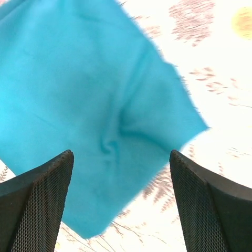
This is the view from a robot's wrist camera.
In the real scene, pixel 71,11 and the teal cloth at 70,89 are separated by 9 cm, point to point.
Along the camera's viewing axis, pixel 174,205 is 24 cm out.
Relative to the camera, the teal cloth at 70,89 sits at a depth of 23 cm.
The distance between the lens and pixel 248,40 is 23 cm.
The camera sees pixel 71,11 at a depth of 23 cm.
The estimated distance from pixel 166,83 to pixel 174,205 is 14 cm.
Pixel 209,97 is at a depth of 24 cm.
